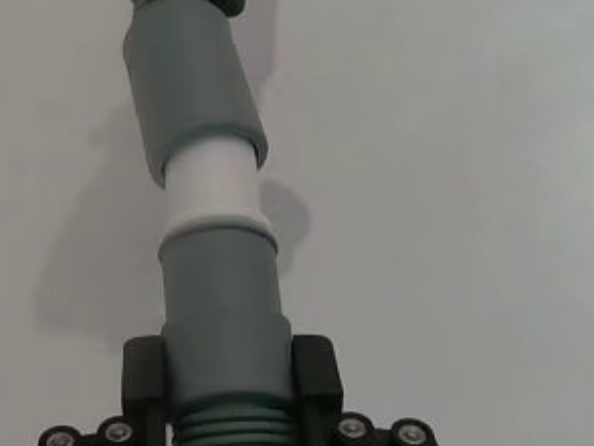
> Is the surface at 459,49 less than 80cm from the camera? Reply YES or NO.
YES
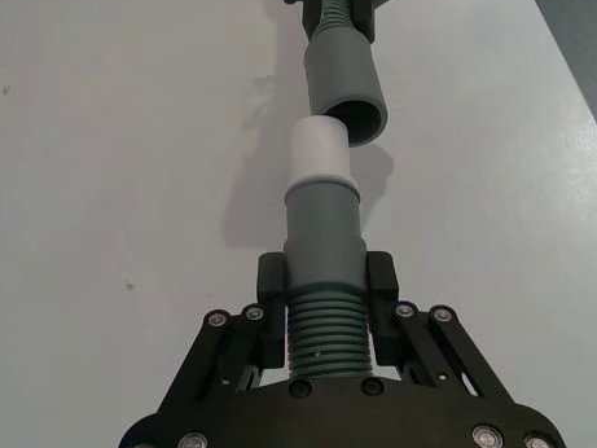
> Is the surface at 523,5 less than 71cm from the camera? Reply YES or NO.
YES
